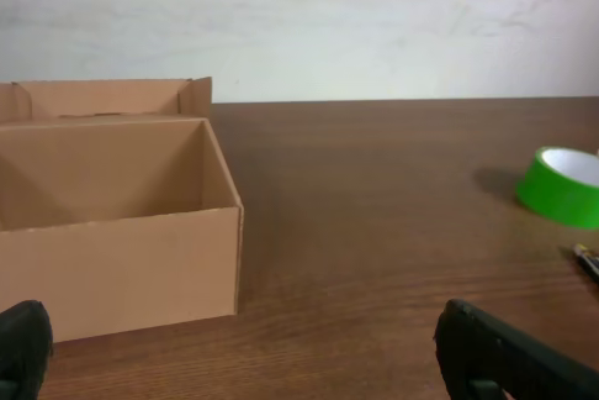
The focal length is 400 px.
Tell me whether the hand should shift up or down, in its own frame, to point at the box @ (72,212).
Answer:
down
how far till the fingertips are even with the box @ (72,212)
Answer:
approx. 9.6 inches
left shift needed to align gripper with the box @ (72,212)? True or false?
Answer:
true
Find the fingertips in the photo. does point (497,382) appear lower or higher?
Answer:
lower
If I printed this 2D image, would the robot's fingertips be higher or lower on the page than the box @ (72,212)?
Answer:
lower
